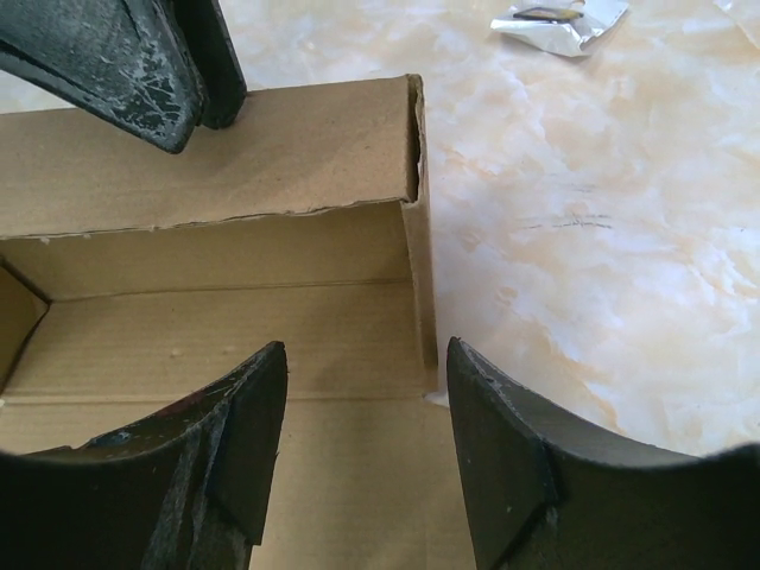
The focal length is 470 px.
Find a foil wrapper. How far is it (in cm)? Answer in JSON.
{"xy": [563, 38], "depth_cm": 22.7}
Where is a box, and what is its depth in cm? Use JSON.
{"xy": [154, 267], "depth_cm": 18.7}
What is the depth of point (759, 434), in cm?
15.7
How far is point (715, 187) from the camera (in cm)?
19.9
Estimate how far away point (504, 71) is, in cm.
24.1
